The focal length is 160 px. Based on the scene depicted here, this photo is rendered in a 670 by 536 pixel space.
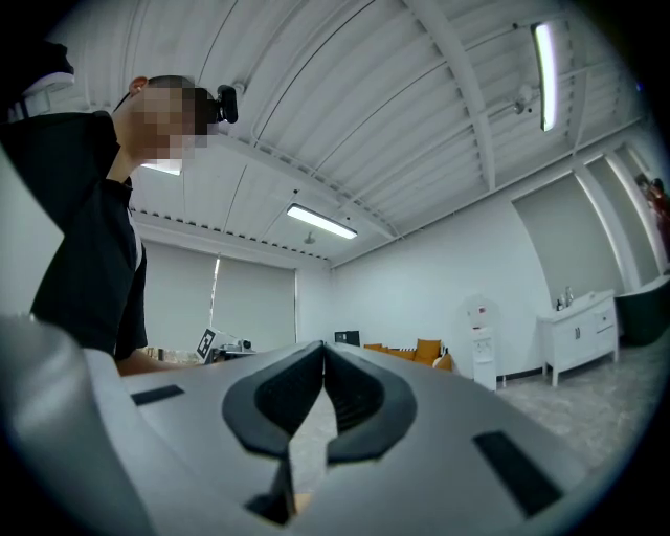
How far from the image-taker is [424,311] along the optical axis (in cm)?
244.7

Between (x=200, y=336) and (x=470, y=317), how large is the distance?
429.5 centimetres

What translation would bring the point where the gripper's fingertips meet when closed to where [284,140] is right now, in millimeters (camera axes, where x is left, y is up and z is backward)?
(437, 1339, -1247)

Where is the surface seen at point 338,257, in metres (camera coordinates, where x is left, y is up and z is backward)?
(-0.293, 0.233, -4.191)

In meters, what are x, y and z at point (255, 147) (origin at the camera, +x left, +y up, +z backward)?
(0.758, 1.260, -1.367)

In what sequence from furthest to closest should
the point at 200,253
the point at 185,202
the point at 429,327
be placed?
the point at 200,253 > the point at 429,327 > the point at 185,202

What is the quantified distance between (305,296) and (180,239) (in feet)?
9.580

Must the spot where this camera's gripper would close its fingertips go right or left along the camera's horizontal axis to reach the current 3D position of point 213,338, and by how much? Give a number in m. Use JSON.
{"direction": "left", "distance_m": 0.213}

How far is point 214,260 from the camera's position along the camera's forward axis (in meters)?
2.765

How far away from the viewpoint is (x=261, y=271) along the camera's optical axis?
132.39 inches

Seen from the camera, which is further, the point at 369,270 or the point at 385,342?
the point at 369,270

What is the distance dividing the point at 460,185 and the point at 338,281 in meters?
3.370

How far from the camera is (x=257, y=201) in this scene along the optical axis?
2142 millimetres

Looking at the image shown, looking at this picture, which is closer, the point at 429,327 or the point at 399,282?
the point at 429,327

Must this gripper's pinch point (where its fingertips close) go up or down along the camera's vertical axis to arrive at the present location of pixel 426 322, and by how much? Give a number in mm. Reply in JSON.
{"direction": "down", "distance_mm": 928}

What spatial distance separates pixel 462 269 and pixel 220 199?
12.725 feet

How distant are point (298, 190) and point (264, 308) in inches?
95.45

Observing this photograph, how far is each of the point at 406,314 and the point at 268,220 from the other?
3.001 metres

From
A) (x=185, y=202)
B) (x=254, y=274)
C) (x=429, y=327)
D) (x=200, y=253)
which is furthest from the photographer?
(x=254, y=274)

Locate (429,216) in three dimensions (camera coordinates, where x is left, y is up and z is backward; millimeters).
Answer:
(-1826, 888, -2483)

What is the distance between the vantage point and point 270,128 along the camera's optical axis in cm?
120.5

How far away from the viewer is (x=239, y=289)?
9.670 ft

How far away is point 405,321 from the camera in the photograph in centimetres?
266.3

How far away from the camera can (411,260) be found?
2819mm

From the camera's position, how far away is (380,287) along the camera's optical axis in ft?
10.625

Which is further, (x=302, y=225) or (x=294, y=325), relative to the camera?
(x=294, y=325)

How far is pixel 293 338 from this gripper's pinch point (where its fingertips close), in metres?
3.656
